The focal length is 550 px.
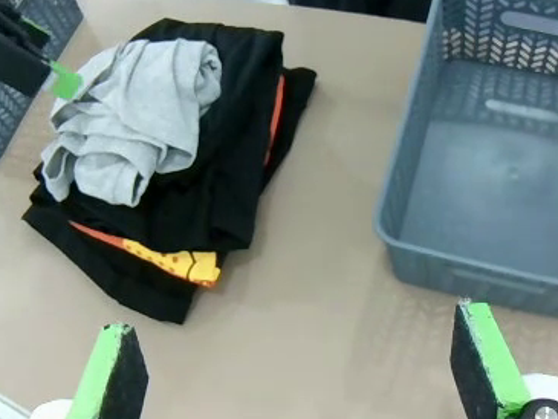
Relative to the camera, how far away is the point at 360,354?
0.51 metres

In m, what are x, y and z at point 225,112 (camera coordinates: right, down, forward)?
(-0.050, -0.089, 0.510)

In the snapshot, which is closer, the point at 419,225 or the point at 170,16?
the point at 419,225

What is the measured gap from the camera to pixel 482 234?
0.53 meters

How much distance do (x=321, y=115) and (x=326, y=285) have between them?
0.20 meters

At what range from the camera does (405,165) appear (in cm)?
51.0

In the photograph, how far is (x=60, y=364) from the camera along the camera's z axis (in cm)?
57.3

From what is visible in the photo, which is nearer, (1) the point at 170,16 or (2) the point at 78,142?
(2) the point at 78,142

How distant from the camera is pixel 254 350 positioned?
0.54m

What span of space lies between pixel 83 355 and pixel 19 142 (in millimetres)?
327

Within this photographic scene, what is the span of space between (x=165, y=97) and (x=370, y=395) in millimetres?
334

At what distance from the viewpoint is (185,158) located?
501 millimetres

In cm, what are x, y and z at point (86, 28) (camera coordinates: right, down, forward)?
(-30.0, -27.4, 79.1)

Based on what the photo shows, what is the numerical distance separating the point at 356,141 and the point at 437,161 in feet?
0.30

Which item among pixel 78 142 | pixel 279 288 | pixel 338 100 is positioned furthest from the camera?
pixel 338 100

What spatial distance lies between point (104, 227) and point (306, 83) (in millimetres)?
276

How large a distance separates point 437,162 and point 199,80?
0.860 feet

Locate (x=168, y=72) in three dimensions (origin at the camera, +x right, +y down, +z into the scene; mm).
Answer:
(-106, -129, 512)

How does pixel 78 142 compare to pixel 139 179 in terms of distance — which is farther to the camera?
pixel 78 142

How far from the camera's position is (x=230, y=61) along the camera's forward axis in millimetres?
524

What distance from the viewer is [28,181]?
68.7 centimetres

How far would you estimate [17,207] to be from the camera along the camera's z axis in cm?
67.5

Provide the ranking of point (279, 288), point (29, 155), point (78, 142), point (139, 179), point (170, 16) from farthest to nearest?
point (170, 16), point (29, 155), point (279, 288), point (78, 142), point (139, 179)
